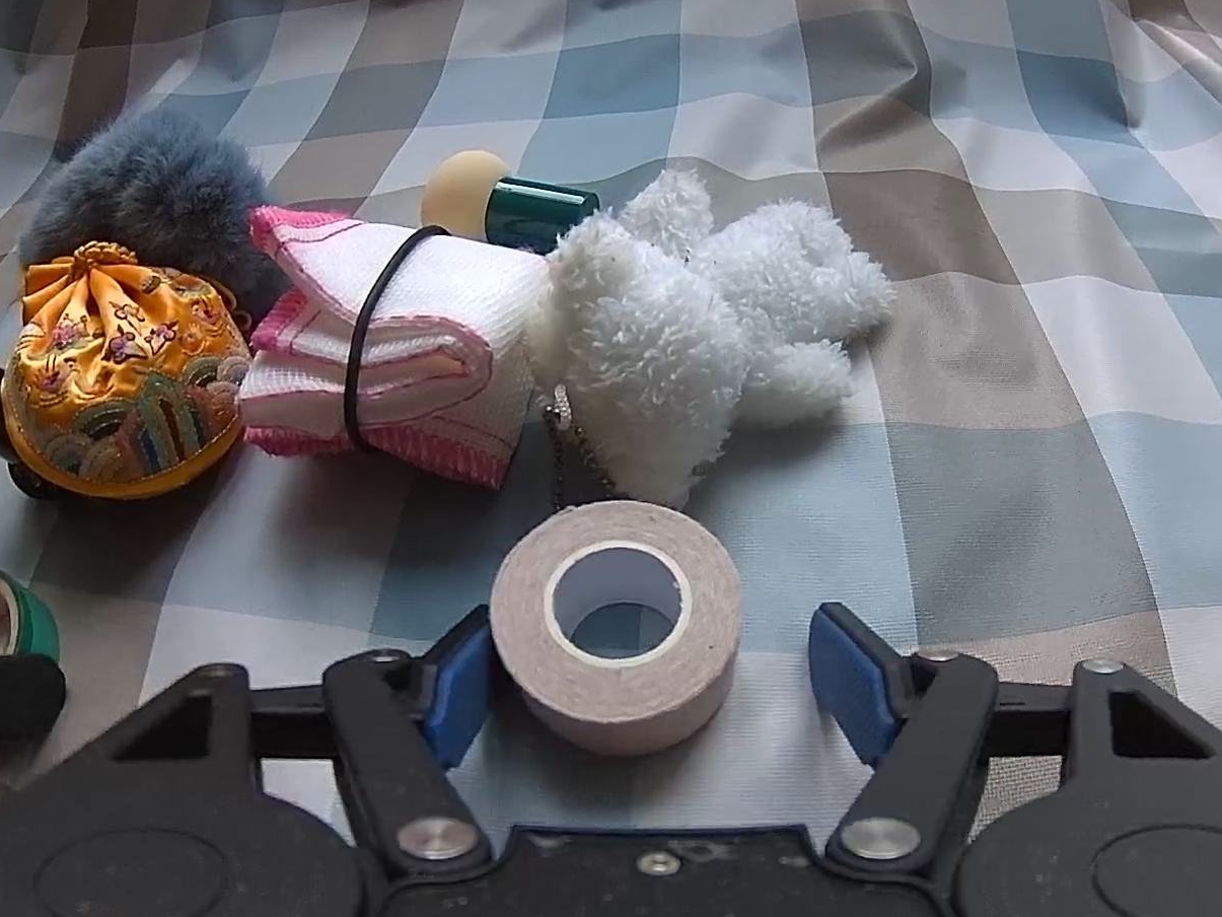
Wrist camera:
In an upside-down mirrored copy of this picture, flipped only top to bottom, which half holds the green roll located at (20, 618): right or left?
left
After img = np.fliplr(img), which side of the white plush bunny is the green roll located at (20, 618) on, right or left?
right
If a loop walks image rows from top to bottom, which of the green roll located at (20, 618) or the white plush bunny does it hit last?
the green roll
